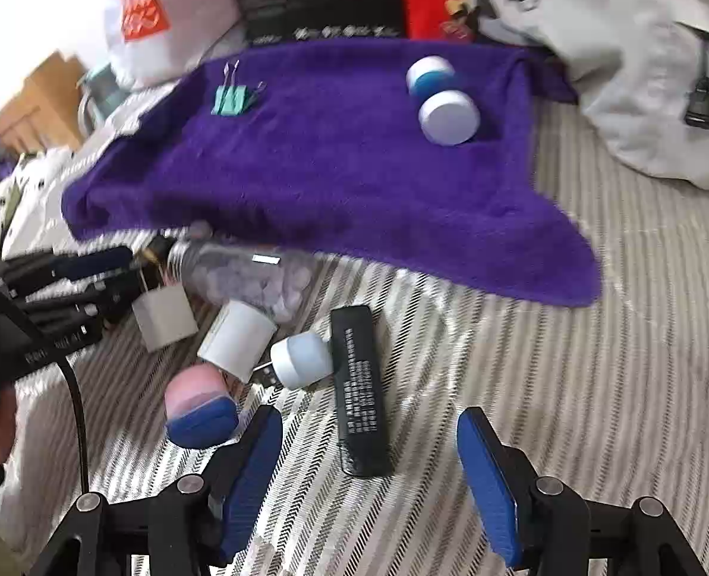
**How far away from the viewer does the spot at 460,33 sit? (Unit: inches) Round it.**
11

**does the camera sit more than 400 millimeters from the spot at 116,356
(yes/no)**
no

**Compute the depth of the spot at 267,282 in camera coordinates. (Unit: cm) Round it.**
17

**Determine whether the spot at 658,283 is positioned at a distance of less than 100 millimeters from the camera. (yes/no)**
no

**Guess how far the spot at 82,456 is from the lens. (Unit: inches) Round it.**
6

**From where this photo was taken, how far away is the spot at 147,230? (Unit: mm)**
251

